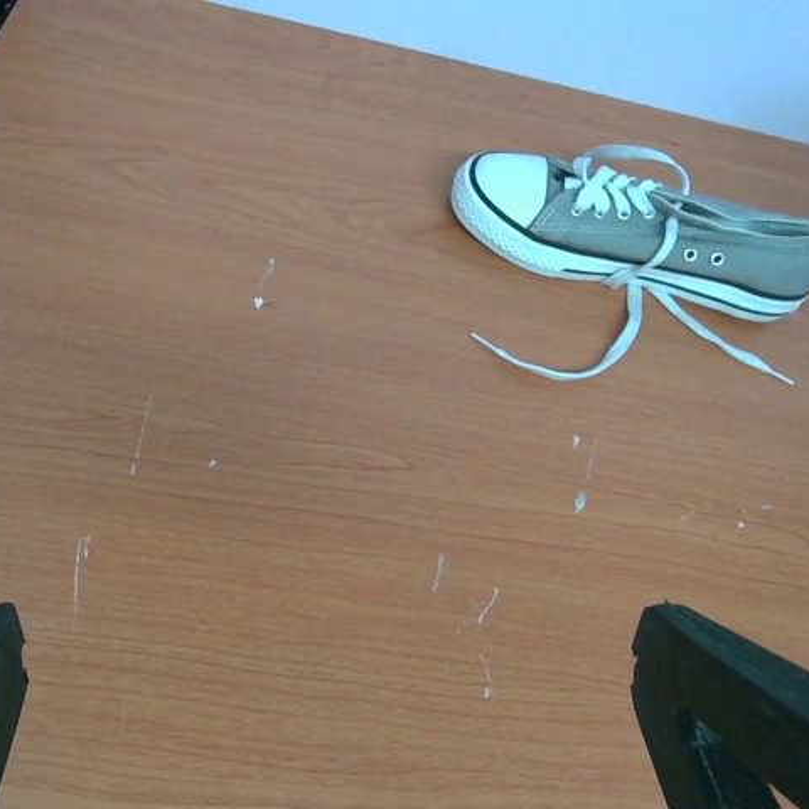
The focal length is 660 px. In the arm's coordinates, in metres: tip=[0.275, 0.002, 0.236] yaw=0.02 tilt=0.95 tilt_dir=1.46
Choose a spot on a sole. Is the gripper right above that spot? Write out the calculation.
Sole: at (553, 262)
Spot straight below the gripper: (240, 730)
Offset right in the picture ≈ 0.185 m
Offset up in the picture ≈ 0.276 m
Picture right, in the arm's axes = (cos(yaw), sin(yaw)) = (cos(0.02), sin(0.02)) = (1.000, 0.020)
Picture up, in the arm's axes = (-sin(yaw), cos(yaw)) = (-0.020, 1.000)
Move = offset right · picture right + offset up · picture up = 0.185 · (1.000, 0.020) + 0.276 · (-0.020, 1.000) = (0.179, 0.280) m
Goal = tip + move = (0.275, 0.002) + (0.179, 0.280) = (0.454, 0.282) m
Length of the move = √(0.179² + 0.280²) = 0.332 m
Lined up (within 0.02 m)? 0.332 ≥ 0.02, so no
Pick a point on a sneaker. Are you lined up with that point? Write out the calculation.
Sneaker: at (575, 219)
Spot straight below the gripper: (240, 730)
Offset right in the picture ≈ 0.190 m
Offset up in the picture ≈ 0.290 m
Picture right, in the arm's axes = (cos(yaw), sin(yaw)) = (cos(0.02), sin(0.02)) = (1.000, 0.020)
Picture up, in the arm's axes = (-sin(yaw), cos(yaw)) = (-0.020, 1.000)
Move = offset right · picture right + offset up · picture up = 0.190 · (1.000, 0.020) + 0.290 · (-0.020, 1.000) = (0.184, 0.294) m
Goal = tip + move = (0.275, 0.002) + (0.184, 0.294) = (0.459, 0.296) m
Length of the move = √(0.184² + 0.294²) = 0.347 m
Lined up (within 0.02 m)? 0.347 ≥ 0.02, so no
